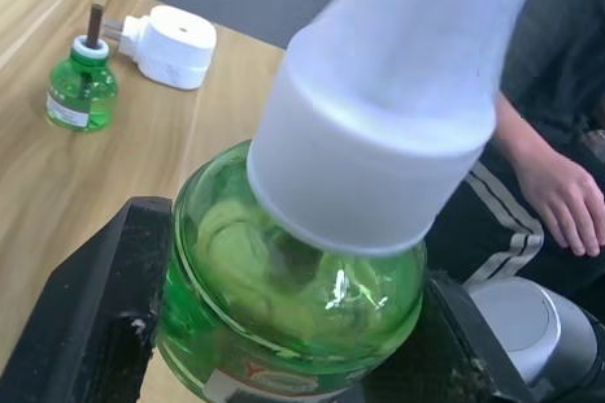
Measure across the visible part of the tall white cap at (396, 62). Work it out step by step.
Real span ≈ 2.3 cm
Edges: (301, 28), (497, 99)
Apparent span = √((497 − 301)² + (99 − 28)²) = 208 px
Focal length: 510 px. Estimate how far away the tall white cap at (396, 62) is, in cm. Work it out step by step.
Depth = focal length × real span ÷ apparent span = 510 × 2.3 ÷ 208 = 5.6 cm
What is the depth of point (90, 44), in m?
0.316
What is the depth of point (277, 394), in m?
0.073
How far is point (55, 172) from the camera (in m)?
0.322
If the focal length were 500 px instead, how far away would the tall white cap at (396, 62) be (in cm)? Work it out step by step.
Depth = focal length × real span ÷ apparent span = 500 × 2.3 ÷ 208 = 5.5 cm
